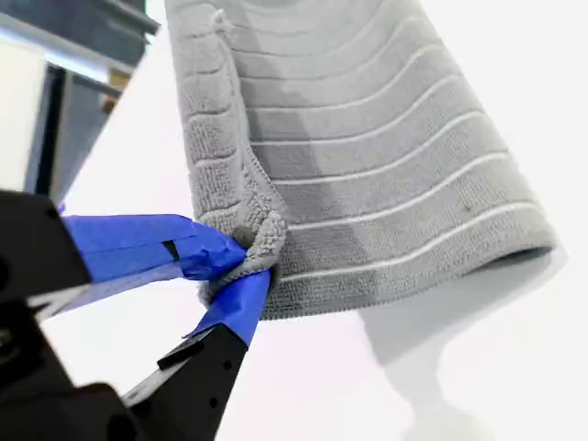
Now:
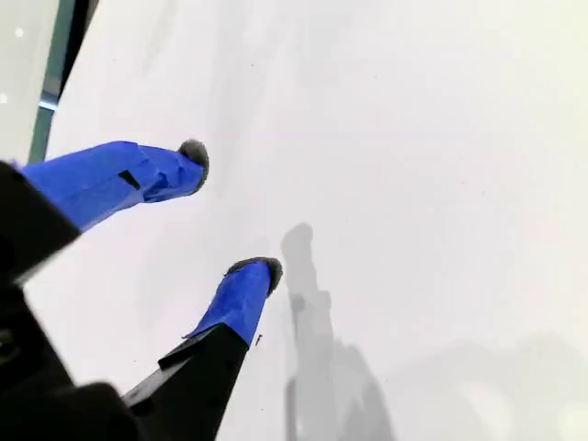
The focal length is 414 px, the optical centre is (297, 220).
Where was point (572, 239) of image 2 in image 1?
out of view
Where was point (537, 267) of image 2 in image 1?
out of view
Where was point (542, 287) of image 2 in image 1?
out of view
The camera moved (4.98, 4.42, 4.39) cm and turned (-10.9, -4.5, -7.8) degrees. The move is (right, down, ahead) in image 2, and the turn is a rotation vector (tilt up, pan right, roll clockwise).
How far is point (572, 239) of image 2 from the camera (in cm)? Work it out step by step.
Match in image 1: out of view, so can't triangulate
Depth ≈ 9.7 cm
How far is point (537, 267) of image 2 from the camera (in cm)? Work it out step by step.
Match in image 1: out of view, so can't triangulate
Depth ≈ 10.2 cm
